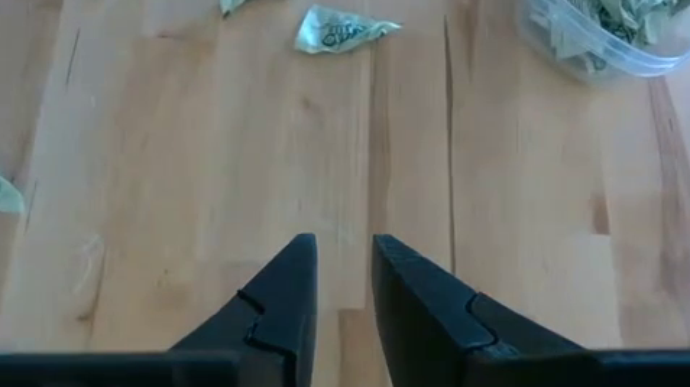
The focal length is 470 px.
Is it the case that pixel (478, 38) lies farther from the camera than pixel (476, 321)? True or false?
=> True.
Camera distance of pixel (452, 299)?
=> 0.076 m.
Need depth of pixel (566, 127) from the camera.
=> 0.273 m.
what's the real distance pixel (478, 38) to pixel (452, 299)
=> 0.236 m.
For this image, determine the depth of pixel (265, 223).
=> 0.240 m.
What's the camera depth reading for pixel (642, 305)?
=> 0.255 m.
